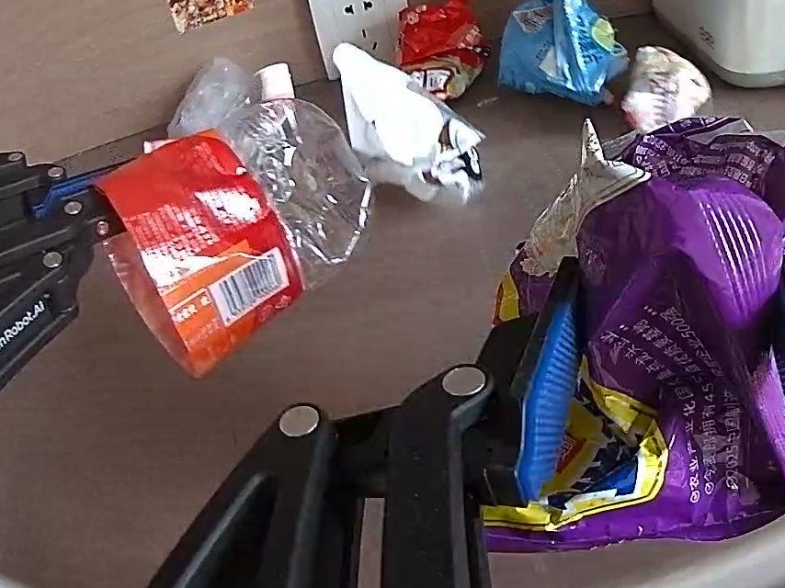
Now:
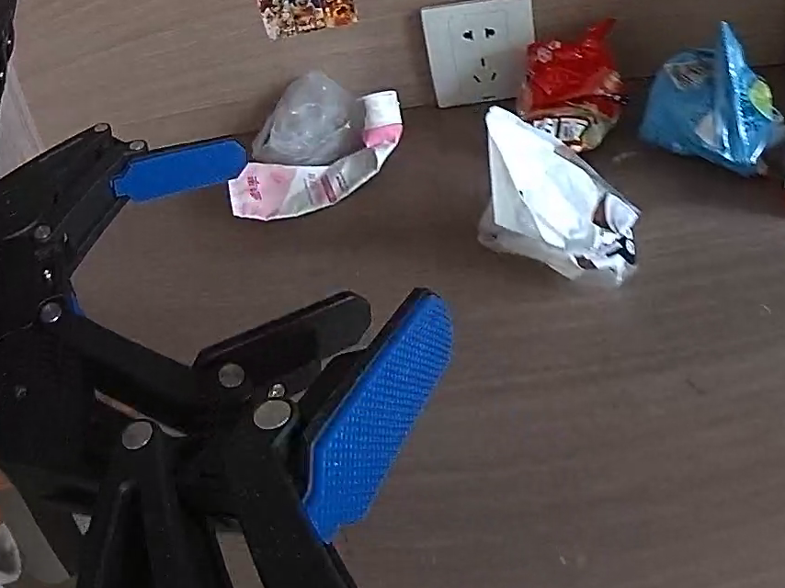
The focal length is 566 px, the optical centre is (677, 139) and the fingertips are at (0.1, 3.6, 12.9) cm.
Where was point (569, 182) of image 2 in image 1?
[417, 110]
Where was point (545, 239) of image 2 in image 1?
[393, 158]
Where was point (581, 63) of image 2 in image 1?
[445, 22]
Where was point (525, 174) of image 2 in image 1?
[373, 103]
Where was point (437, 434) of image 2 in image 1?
[310, 339]
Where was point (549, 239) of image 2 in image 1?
[396, 158]
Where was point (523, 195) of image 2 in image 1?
[372, 122]
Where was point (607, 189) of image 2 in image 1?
[452, 116]
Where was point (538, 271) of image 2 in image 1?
[399, 197]
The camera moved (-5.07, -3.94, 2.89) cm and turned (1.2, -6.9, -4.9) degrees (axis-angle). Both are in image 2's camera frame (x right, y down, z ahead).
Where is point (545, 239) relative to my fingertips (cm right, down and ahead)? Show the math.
Match in image 1: (393, 158)
Lens distortion: large, but it has little effect on this depth
With the camera's turn undone = (393, 158) rotated by (-1.2, 6.9, 4.9) degrees = (473, 148)
Parallax in y = 148 − 239 = -91 px
Pixels from centre = 148 − 139 = 9 px
Depth = (focal length × move down − pixels from centre × move ahead) / parallax = (566 × (-3.94) − 9 × 2.89) / (-91) = (-2230.04 − 26.01) / (-91) = -2256.05 / (-91) = 24.8 cm
Right of the camera ≈ -6.0 cm
Down from the camera ≈ 4.5 cm
From the fingertips = (right, down, depth) − fingertips = (-6.0, 4.5, 24.8) − (0.1, 3.6, 12.9) = (-6.1, 0.9, 11.9) cm
Is that point where the fingertips would close? no
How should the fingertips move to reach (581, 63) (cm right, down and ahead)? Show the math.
Match in image 1: (445, 22)
Lens distortion: too large to triangulate
Depth by eye ≈ 37.5 cm
Right of the camera ≈ -6.5 cm
Down from the camera ≈ -5.1 cm
From the fingertips = (right, down, depth) − fingertips = (-6.5, -5.1, 37.5) − (0.1, 3.6, 12.9) = (-6.6, -8.7, 24.6) cm
Is that point where the fingertips would close? no
